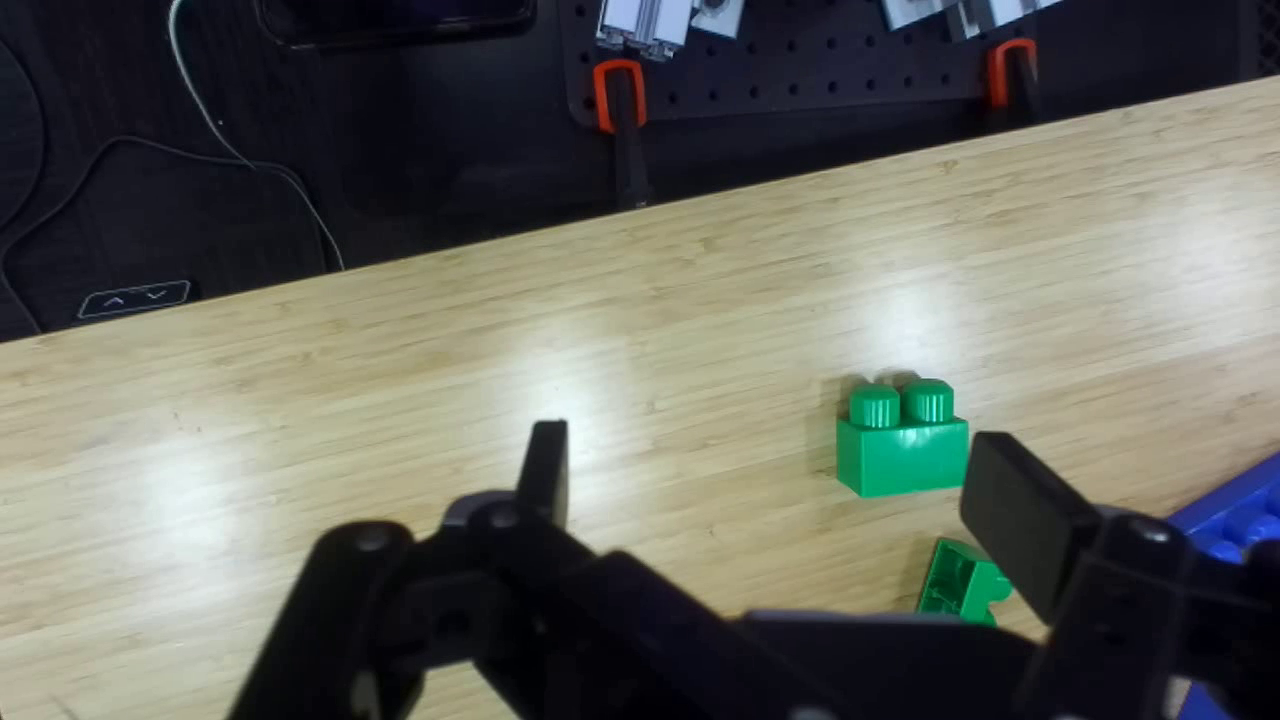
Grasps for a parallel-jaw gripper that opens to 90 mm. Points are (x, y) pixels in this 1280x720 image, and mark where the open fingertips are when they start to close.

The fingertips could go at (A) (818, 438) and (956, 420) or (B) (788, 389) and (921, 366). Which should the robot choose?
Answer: A

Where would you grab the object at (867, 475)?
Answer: [[844, 494], [943, 374]]

